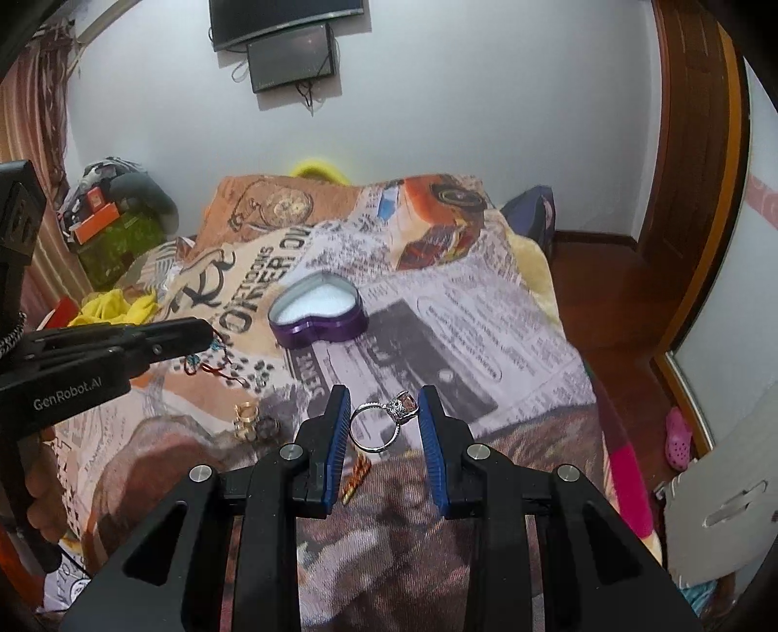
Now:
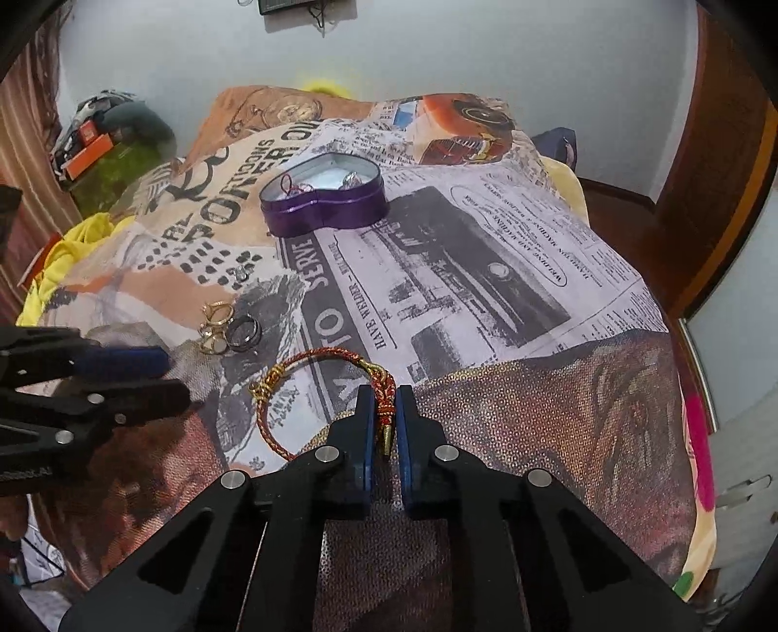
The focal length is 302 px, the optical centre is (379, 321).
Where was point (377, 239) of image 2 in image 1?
[358, 354]
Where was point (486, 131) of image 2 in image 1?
[460, 215]
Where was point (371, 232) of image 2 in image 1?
[354, 346]
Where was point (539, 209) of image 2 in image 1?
[490, 309]
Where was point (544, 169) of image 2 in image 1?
[510, 252]
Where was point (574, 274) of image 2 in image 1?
[510, 368]
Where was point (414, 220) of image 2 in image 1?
[386, 335]
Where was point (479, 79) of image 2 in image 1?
[458, 148]
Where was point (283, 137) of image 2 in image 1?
[281, 245]
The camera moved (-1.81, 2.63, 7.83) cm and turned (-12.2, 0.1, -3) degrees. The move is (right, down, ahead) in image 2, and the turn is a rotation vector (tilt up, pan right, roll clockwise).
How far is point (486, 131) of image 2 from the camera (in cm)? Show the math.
Match in image 1: (460, 215)
Lens distortion: too large to triangulate
Depth by eye ≈ 49.0 cm
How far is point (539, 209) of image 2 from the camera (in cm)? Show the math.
Match in image 1: (490, 309)
Lens distortion: too large to triangulate
Depth by eye ≈ 22.5 cm
